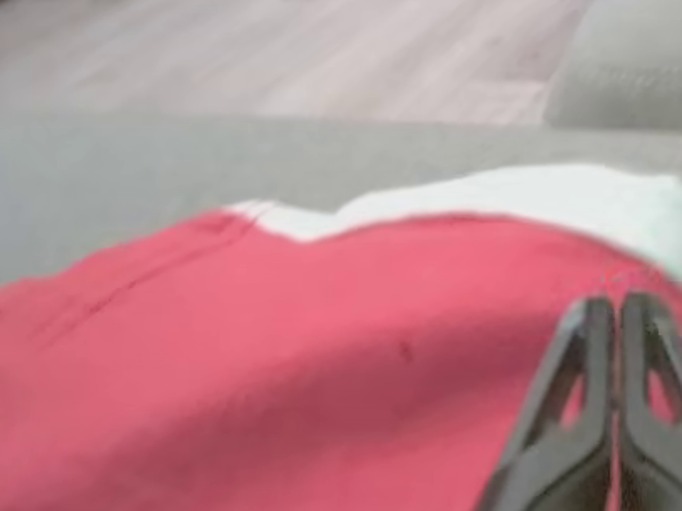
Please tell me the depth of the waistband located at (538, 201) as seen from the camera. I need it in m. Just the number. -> 0.153
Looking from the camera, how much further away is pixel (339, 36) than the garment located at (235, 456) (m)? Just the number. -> 1.425
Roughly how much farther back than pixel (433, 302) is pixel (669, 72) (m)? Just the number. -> 0.292
